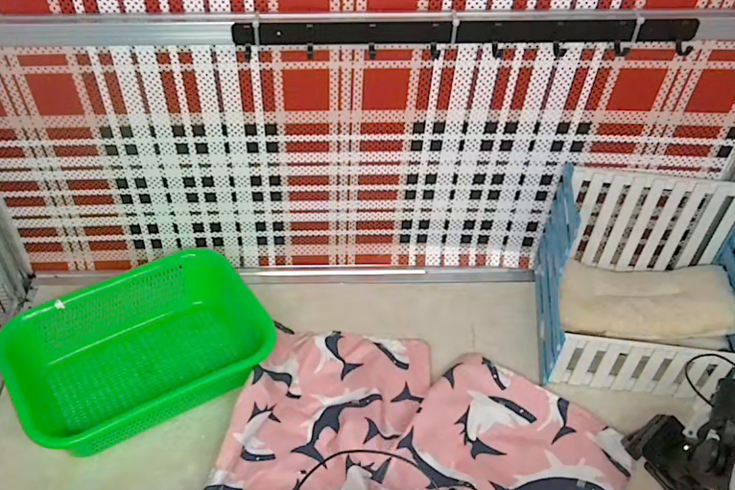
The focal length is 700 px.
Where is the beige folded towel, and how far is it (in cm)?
(619, 305), 110.0 cm
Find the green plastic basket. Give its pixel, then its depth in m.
(105, 366), 1.110 m
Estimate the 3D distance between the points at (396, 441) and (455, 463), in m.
0.09
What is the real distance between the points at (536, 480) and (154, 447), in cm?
54.7
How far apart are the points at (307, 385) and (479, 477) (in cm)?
29.3
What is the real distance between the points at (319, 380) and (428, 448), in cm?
20.1
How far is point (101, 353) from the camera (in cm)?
113.1
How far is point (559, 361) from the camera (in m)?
1.05
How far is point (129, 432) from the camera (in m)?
1.00
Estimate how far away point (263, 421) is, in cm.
100.3
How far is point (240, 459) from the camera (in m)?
0.98
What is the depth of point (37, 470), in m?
1.00
